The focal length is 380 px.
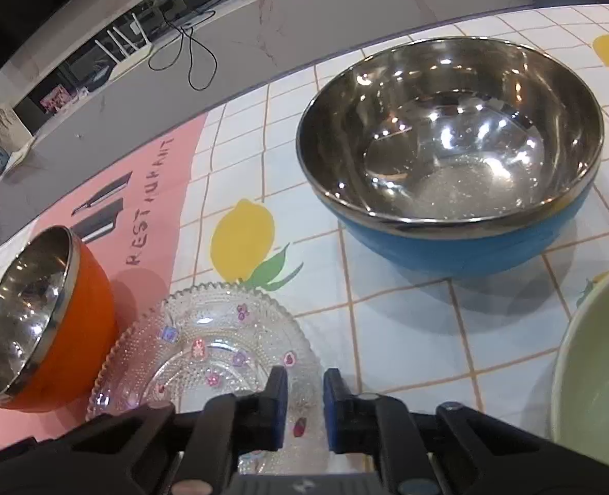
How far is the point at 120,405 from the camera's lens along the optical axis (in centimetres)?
17.6

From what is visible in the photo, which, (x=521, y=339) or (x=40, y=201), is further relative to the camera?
(x=40, y=201)

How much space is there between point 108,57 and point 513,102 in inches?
63.69

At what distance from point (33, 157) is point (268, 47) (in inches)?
43.61

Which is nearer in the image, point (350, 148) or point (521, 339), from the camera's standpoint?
point (521, 339)

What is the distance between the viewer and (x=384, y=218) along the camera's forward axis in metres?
0.11

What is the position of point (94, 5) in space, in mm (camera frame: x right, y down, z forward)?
(-823, -987, 1151)

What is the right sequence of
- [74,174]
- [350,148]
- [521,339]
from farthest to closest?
1. [74,174]
2. [350,148]
3. [521,339]

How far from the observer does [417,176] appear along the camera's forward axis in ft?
0.55

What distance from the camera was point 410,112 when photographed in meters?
0.17

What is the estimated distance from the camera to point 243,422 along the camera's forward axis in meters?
0.09

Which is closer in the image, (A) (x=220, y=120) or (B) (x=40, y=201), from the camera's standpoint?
(A) (x=220, y=120)

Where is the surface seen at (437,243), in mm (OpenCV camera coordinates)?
(40, -2, 112)

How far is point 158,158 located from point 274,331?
0.845 feet

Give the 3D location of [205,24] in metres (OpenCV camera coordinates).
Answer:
(-0.323, -0.750, 1.108)

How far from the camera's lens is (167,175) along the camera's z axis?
330mm

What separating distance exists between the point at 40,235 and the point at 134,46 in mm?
1389

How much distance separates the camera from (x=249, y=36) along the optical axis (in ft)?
3.80

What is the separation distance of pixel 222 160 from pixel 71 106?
4.883ft

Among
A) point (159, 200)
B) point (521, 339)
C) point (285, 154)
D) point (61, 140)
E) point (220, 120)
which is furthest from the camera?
point (61, 140)

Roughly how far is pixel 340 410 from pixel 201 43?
4.386 ft

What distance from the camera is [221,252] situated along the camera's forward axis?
0.24 meters

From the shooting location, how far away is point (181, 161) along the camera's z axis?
1.092 feet
